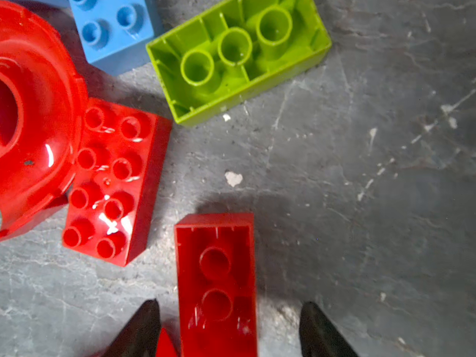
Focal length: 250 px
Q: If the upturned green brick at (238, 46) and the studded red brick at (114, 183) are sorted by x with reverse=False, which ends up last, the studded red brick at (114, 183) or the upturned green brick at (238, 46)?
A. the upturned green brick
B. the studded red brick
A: A
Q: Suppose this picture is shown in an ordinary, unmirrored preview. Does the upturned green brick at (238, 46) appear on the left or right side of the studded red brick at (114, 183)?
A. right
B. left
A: A
